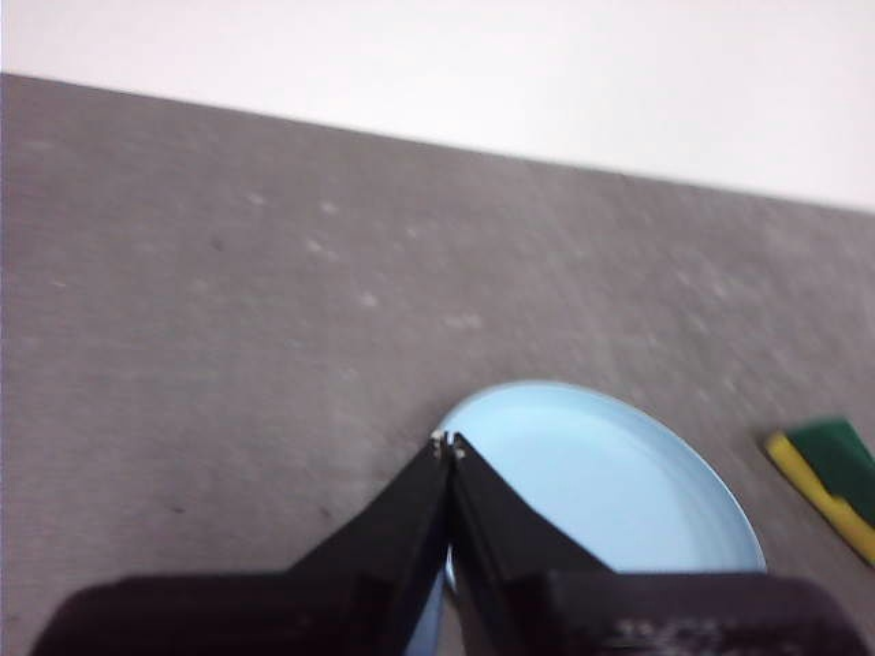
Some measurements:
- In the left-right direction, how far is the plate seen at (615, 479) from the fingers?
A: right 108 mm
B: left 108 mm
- A
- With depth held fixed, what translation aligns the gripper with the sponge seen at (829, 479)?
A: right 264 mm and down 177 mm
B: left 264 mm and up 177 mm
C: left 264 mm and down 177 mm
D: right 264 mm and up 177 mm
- A
